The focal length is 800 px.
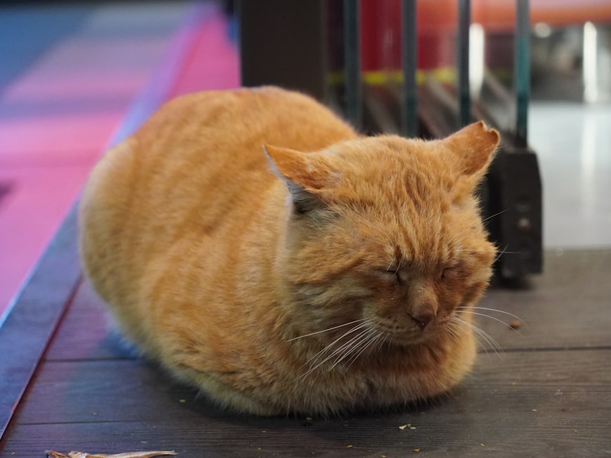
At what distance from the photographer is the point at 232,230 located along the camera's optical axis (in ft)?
5.69

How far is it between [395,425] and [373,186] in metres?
0.52

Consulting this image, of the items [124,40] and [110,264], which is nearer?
[110,264]

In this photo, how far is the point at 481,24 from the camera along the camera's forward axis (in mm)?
3224

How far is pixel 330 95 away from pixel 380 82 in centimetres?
37

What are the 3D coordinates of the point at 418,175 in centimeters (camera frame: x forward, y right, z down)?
(146, 21, -10)

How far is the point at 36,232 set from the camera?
10.6 feet

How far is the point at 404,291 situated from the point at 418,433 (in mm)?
358

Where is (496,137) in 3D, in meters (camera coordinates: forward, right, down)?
(1.59, 0.38, -0.18)

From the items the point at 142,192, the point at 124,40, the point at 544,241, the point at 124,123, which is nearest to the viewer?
the point at 142,192

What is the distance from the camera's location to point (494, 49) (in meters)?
3.36

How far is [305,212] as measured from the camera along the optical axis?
1446 millimetres

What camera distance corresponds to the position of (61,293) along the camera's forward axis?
2345 mm

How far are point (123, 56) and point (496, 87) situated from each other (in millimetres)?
4148

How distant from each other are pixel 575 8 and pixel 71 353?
252cm

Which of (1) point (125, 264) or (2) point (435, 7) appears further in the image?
(2) point (435, 7)

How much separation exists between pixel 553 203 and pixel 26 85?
3.97 m

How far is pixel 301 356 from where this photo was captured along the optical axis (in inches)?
61.5

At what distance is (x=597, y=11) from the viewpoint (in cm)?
328

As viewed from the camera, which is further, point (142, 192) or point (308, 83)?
point (308, 83)

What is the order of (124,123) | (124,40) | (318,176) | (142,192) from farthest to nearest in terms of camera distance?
(124,40) > (124,123) > (142,192) > (318,176)

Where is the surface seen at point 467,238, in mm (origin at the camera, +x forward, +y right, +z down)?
(1436, 293, 18)

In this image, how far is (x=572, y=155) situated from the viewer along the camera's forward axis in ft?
12.2
